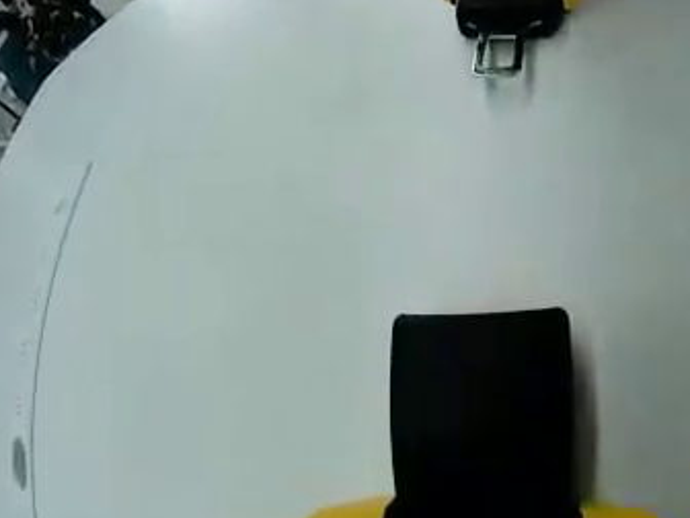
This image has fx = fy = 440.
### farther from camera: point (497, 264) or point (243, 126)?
point (243, 126)

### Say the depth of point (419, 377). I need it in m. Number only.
0.108

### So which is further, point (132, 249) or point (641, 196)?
point (132, 249)

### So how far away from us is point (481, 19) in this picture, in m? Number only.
0.180

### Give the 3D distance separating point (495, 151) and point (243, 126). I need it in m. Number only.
0.150

